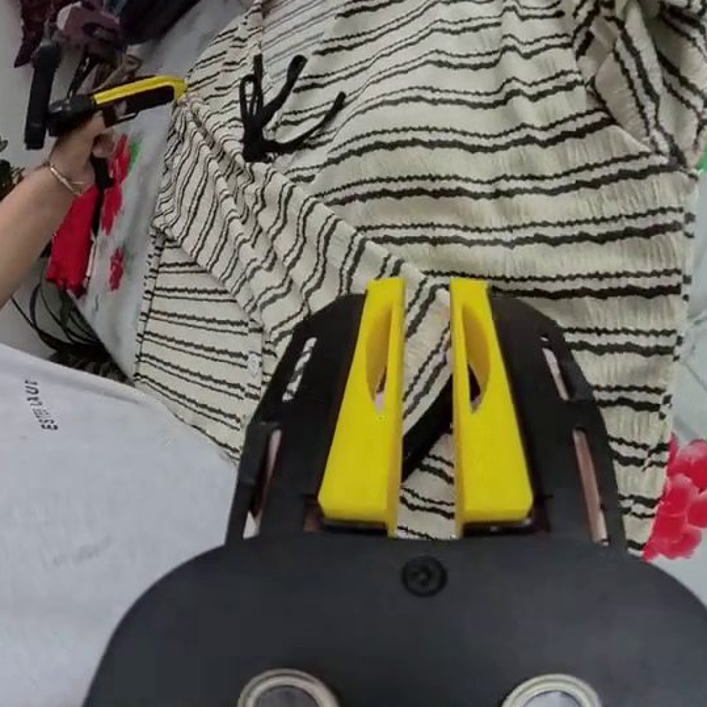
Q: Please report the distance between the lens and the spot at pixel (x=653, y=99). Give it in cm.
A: 10.8
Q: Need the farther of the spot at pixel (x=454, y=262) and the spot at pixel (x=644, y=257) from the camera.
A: spot at pixel (x=454, y=262)
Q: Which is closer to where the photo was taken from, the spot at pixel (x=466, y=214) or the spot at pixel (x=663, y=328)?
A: spot at pixel (x=663, y=328)
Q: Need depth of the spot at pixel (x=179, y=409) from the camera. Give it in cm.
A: 44.1
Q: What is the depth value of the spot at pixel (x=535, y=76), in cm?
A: 15.1
